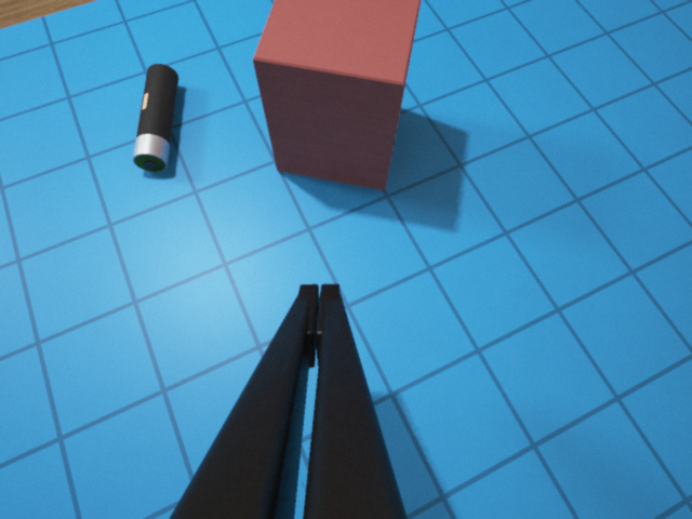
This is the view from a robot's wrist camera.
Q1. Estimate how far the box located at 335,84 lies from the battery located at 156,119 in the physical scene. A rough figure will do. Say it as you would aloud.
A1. twelve centimetres

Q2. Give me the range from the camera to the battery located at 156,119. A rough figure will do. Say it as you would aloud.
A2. twenty-six centimetres

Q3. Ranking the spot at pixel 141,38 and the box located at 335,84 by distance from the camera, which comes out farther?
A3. the spot at pixel 141,38

